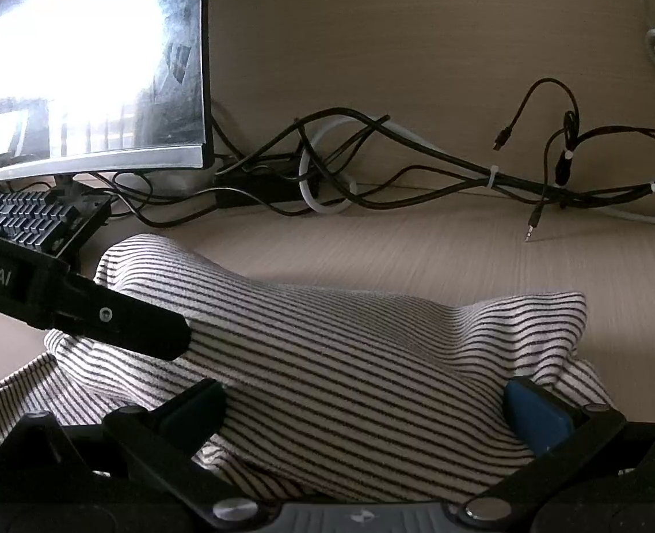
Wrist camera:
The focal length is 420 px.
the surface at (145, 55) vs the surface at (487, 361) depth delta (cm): 12.8
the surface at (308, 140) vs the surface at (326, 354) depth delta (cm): 23.8
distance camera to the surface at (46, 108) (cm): 33.3
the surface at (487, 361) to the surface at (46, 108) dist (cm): 42.9
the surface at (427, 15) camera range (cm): 33.7
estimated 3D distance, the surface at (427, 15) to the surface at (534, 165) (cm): 16.9
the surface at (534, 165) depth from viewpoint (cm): 34.7
